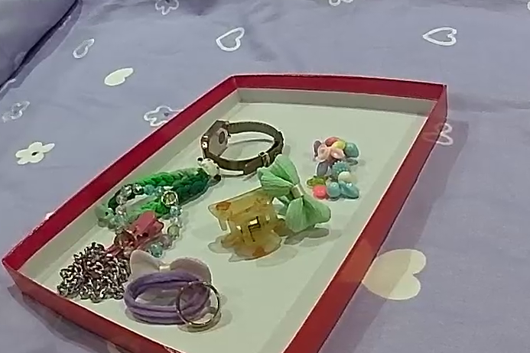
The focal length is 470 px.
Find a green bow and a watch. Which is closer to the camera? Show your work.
Green bow: pixel (304, 212), depth: about 26.4 cm
Watch: pixel (216, 140), depth: about 36.8 cm
Depths: 26.4 < 36.8
Closer: green bow
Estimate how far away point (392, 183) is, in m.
0.244
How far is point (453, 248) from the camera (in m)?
0.229
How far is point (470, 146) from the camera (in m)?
0.297
